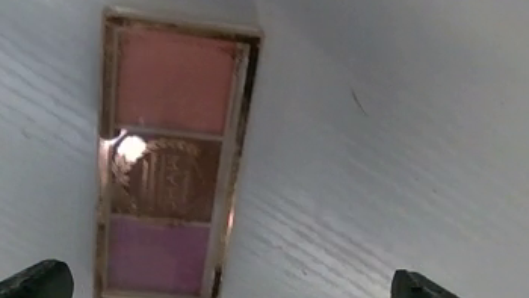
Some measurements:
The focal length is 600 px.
(1) What is the separation between the fingertips and the pinkish rectangular card palette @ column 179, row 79?
[A] 0.13 meters
[B] 0.03 meters
[C] 0.07 meters
[D] 0.02 meters
Solution: C
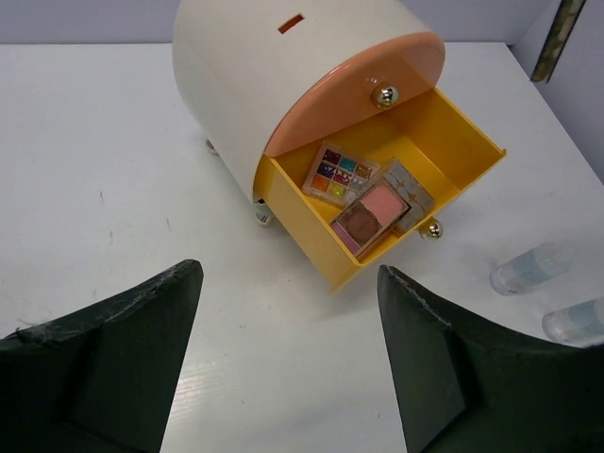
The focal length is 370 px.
(2) What is the separation between the fingertips and the drawer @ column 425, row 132?
[A] 0.35 meters
[B] 0.16 meters
Solution: A
